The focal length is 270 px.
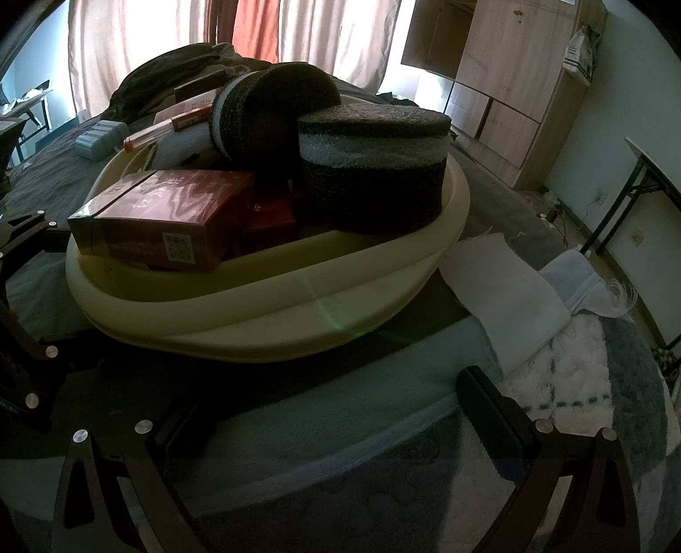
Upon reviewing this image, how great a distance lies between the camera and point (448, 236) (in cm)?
10.2

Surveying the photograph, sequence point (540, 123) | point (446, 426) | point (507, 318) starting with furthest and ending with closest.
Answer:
point (540, 123), point (507, 318), point (446, 426)

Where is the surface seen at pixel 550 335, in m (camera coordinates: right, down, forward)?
(0.113, 0.030, 0.116)

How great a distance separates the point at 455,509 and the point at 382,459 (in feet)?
0.119

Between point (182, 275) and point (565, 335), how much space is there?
0.628 feet

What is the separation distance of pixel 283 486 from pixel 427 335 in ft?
0.282

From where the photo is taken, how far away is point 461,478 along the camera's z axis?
7.6 centimetres

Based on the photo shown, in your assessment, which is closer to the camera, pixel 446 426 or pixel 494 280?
pixel 446 426

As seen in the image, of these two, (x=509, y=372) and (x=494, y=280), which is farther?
(x=494, y=280)

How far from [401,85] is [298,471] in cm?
237.5

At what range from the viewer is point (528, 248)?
6.38 inches

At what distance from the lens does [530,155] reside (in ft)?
3.878

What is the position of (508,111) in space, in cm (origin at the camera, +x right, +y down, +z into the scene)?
(95.5, -97.4, 117.5)

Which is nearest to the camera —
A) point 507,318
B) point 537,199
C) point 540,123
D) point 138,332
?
point 138,332

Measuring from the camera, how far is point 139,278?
89 millimetres

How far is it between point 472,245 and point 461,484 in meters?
0.132

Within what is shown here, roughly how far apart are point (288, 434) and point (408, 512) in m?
0.053

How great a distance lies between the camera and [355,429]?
3.53 inches

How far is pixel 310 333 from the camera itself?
75mm

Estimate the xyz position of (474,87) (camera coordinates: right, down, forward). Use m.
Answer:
(0.840, -1.220, 1.310)

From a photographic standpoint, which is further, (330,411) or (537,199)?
(537,199)

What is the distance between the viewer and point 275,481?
75 mm

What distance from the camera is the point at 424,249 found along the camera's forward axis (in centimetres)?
9.6
